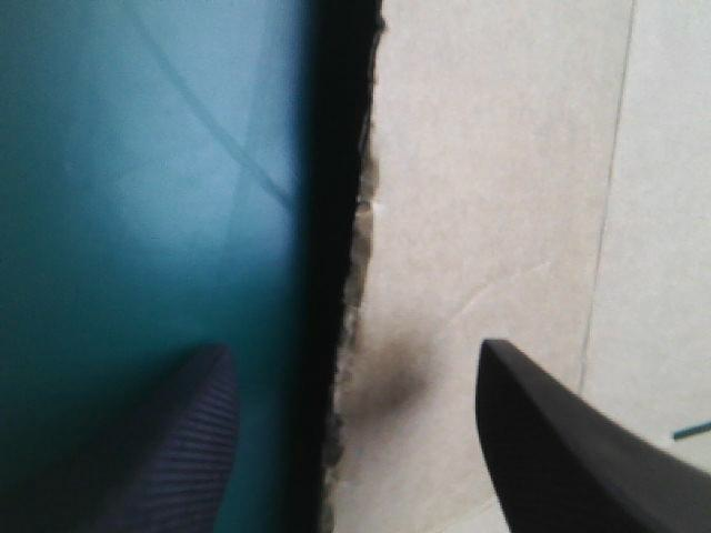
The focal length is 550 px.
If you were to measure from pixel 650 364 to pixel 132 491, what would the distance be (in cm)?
19.8

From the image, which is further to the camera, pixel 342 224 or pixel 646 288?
pixel 646 288

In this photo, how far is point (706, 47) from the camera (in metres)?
0.186

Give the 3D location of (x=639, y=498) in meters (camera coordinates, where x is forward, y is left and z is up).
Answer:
(0.064, -0.033, -0.030)

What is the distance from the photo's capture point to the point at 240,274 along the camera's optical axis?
0.400 ft

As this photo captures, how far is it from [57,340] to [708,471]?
263 millimetres

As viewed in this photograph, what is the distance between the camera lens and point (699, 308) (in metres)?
0.216

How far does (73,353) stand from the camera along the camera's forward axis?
0.359 ft

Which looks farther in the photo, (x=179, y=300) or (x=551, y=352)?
(x=551, y=352)

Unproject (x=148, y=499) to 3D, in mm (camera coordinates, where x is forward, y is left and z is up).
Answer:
(74, 27, -35)

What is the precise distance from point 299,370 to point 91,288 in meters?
0.051

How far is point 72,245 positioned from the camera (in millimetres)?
106

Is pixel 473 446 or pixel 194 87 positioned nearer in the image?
pixel 194 87

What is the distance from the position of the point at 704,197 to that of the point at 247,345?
176 millimetres

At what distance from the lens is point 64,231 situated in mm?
105

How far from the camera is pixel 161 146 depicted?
0.109 metres

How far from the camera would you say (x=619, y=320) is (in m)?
0.195

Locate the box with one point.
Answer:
(490, 200)
